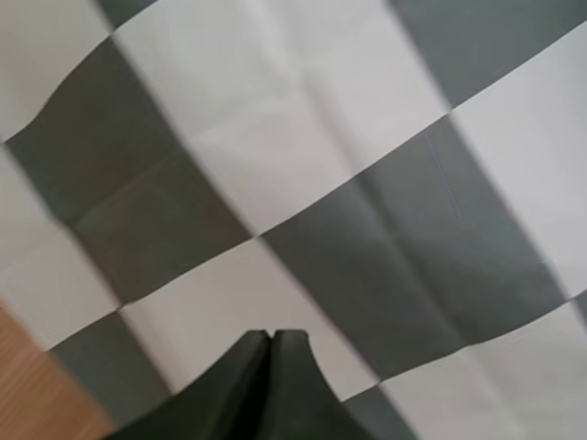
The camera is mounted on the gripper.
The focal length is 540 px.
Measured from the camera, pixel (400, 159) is 349 millimeters away.
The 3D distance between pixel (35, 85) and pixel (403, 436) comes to 386 millimeters.
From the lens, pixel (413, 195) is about 354 millimeters away.
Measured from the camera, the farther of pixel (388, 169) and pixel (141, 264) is pixel (141, 264).
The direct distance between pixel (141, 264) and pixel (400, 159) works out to 209 millimeters.
